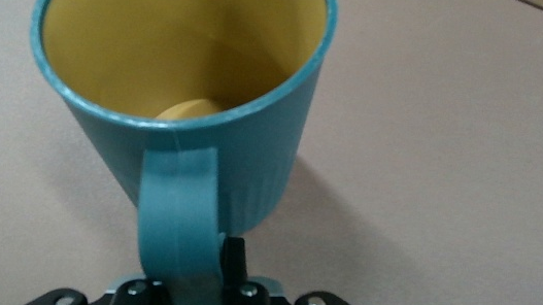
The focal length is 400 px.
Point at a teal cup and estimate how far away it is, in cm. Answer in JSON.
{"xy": [183, 32], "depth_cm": 17.0}
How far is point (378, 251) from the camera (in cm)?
16.4
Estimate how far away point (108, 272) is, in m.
0.17
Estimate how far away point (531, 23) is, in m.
0.23
